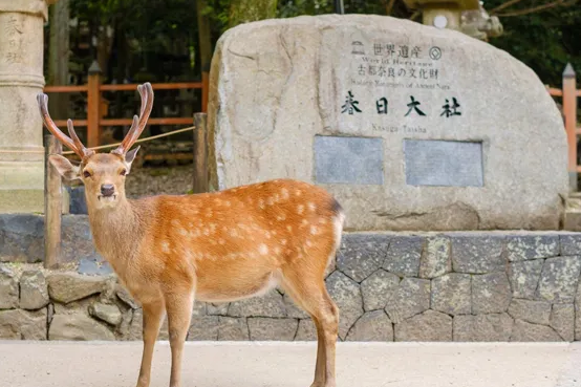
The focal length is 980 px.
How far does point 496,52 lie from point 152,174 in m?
7.24

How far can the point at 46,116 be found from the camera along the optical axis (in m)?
5.04

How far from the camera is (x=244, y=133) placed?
7.54m

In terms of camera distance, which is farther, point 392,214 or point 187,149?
point 187,149

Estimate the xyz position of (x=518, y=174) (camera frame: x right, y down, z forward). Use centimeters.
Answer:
(183, -15, 789)

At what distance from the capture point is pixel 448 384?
5438mm

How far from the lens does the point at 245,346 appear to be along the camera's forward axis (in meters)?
6.70

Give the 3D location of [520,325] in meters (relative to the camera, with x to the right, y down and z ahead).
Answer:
(1.69, 0.97, 7.25)

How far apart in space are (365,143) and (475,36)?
495 cm

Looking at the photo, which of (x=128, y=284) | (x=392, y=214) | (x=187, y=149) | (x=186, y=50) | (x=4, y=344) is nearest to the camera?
(x=128, y=284)

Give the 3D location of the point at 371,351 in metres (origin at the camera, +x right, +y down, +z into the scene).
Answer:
(0.54, 1.06, 6.56)

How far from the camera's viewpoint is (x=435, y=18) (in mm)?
12171

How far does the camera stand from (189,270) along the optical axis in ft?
16.3

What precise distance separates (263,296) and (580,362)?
2.26 meters

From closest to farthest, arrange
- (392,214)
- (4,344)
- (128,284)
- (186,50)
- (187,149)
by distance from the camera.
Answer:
1. (128,284)
2. (4,344)
3. (392,214)
4. (187,149)
5. (186,50)

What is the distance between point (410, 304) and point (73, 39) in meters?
16.0

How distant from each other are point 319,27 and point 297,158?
1.08 m

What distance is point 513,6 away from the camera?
16.2 m

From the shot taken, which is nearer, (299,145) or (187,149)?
(299,145)

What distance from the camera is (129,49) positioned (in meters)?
21.4

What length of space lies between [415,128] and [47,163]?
9.41 feet

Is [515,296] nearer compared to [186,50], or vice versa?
[515,296]

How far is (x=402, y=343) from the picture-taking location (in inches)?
273
